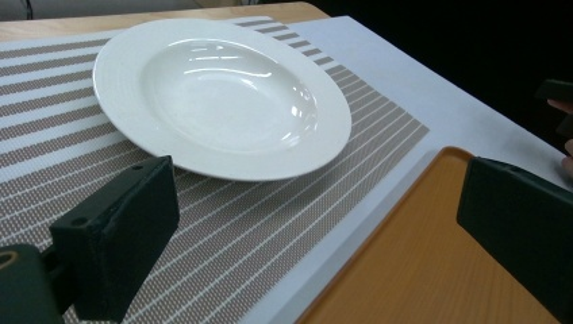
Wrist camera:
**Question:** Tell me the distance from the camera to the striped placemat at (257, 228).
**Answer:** 20.6 cm.

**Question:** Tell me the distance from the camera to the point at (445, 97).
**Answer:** 45.8 cm.

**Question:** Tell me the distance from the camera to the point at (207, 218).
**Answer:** 19.9 cm.

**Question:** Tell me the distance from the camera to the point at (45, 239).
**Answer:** 16.0 cm.

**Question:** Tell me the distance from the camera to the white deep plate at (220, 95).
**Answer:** 28.2 cm.

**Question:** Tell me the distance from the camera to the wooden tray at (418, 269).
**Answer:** 21.9 cm.

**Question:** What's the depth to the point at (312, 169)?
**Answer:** 21.0 cm.

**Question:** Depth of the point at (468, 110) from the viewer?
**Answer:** 45.2 cm.

